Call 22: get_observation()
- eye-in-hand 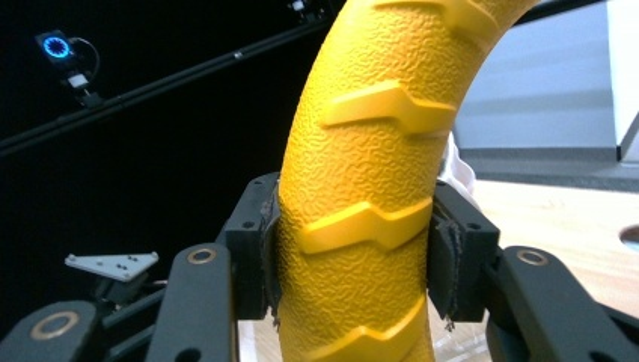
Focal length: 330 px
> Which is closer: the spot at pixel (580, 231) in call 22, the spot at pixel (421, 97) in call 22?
The spot at pixel (421, 97) in call 22
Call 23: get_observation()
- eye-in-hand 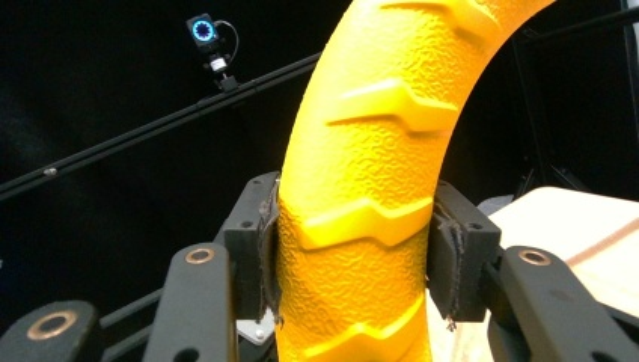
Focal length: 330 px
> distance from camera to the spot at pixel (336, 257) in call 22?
7.3 cm
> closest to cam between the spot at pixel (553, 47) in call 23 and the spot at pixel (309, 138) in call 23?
The spot at pixel (309, 138) in call 23
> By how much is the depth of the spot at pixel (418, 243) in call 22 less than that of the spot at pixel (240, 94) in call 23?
95.4 cm
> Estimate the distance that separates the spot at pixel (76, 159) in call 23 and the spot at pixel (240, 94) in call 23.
52.0 cm
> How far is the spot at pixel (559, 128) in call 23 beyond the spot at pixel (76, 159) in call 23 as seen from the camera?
27.5 cm
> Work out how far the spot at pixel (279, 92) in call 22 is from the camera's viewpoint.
147.3 cm
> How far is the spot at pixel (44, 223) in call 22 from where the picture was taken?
105.2 cm
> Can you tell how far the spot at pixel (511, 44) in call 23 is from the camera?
118.5 cm
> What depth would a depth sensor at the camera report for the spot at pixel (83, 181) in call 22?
109.9 cm
